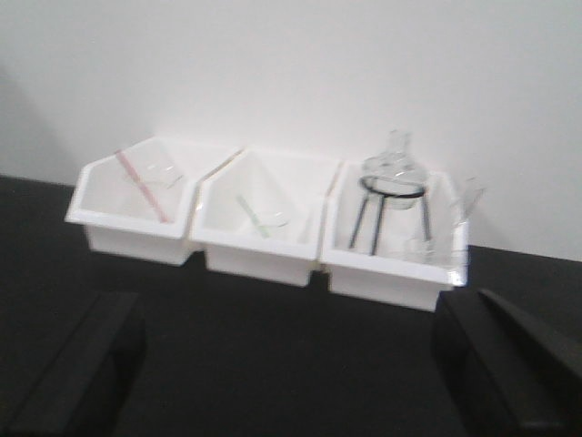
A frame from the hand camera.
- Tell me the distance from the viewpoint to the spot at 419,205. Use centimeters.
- 67.2 cm
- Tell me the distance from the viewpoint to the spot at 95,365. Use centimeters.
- 8.3 cm
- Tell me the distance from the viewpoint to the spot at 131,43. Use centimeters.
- 71.3 cm
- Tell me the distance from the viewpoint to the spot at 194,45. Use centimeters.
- 69.4 cm
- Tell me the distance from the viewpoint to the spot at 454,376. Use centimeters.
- 9.8 cm
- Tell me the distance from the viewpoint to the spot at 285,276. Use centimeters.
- 55.2 cm
